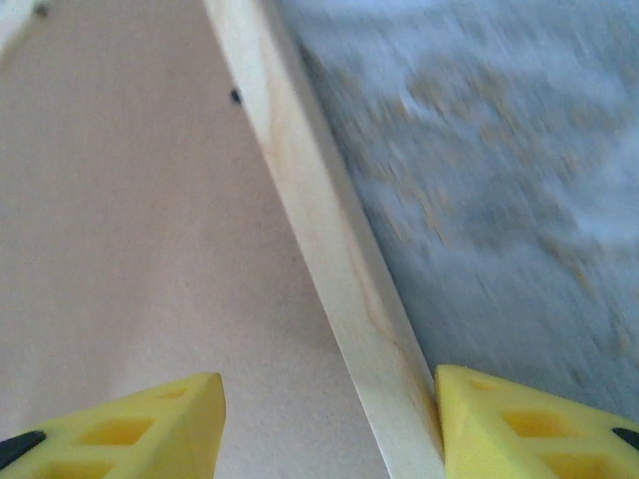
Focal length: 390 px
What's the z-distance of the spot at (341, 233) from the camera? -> 3.9 inches
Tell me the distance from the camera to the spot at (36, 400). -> 7.4 inches
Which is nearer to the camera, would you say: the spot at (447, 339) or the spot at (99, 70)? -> The spot at (447, 339)
